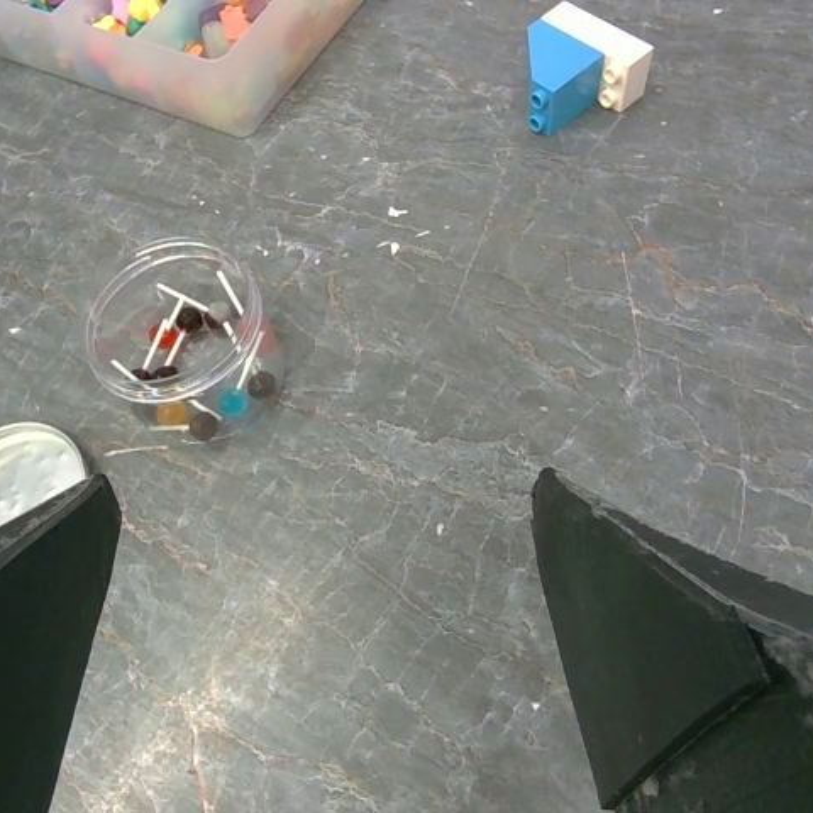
- With respect to the gripper, is the jar located on the left or on the right? Format: JSON
- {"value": "left"}
- In the approach direction, what's the distance between the fingertips and the jar, in cm? Format: JSON
- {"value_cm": 18.9}
- From the tips of the fingers, how far is it to the blue-and-white block located at (564, 60), in cm? Format: JSON
- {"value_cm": 34.1}
